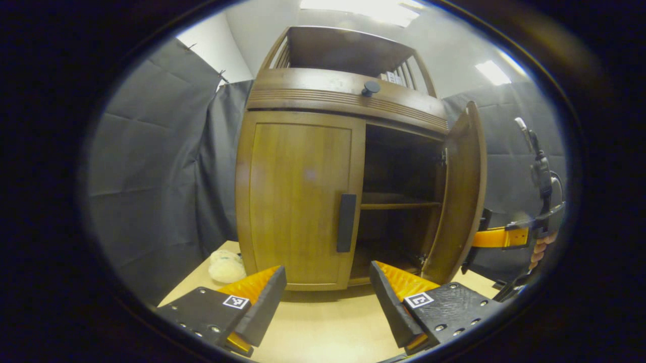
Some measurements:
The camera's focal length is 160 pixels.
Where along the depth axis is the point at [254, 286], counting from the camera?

3.6 in.

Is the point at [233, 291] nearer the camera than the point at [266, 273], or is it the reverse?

The point at [233, 291].

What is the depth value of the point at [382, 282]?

3.8 in.

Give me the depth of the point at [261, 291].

3.4 in.

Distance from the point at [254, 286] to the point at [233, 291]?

0.7 in.

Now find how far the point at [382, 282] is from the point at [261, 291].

3.6 in.

